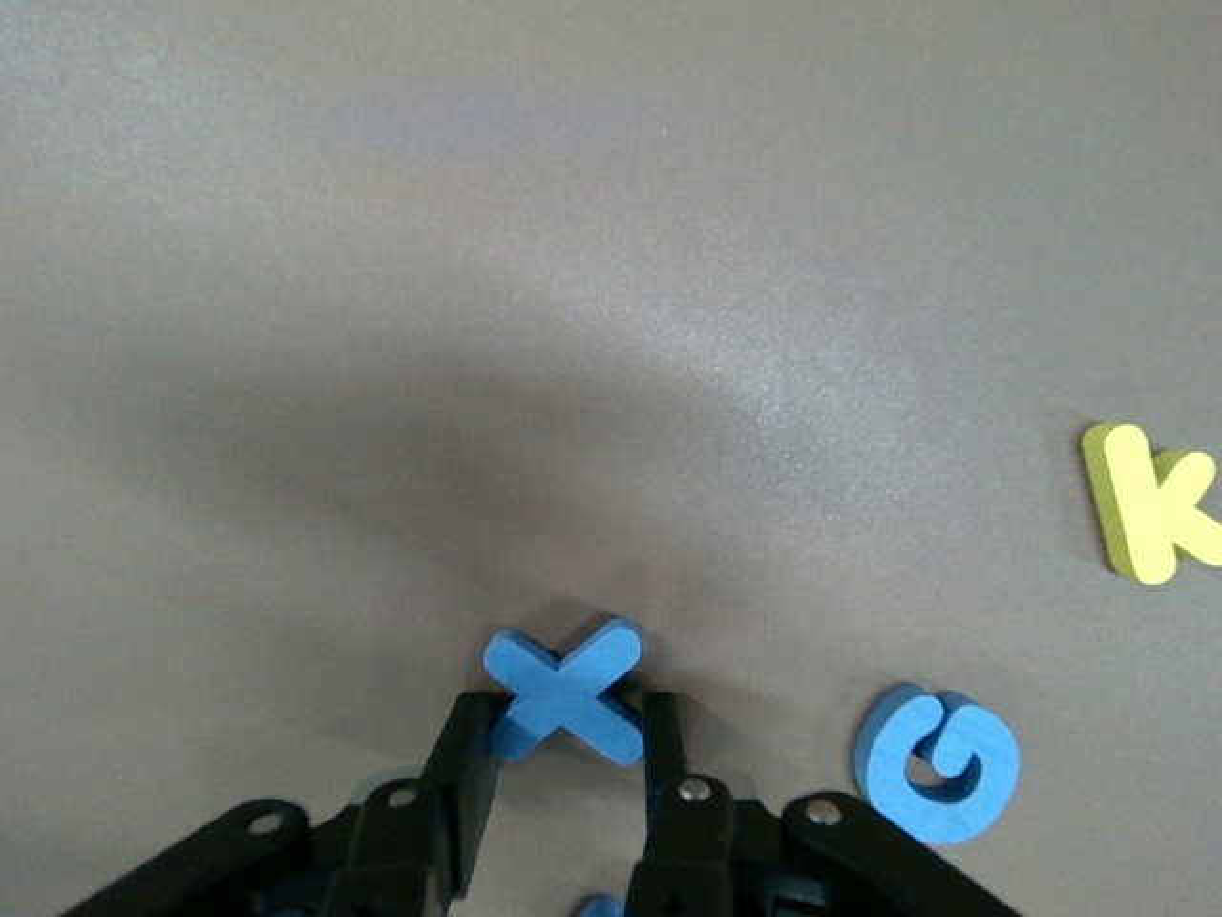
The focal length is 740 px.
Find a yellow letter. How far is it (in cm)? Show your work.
Pixel: (1148, 495)
Edges: (1142, 431), (1176, 565)
Apparent size = sqrt((1176 - 1142)^2 + (565 - 431)^2) = 138 px
Physical size ≈ 2.8 cm
Depth = focal length * physical size / apparent size = 740 * 2.8 / 138 = 15.0 cm
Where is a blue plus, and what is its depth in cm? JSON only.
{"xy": [562, 692], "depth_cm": 14.5}
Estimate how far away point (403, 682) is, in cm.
15.4
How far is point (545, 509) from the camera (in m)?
0.152
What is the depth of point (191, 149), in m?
0.145
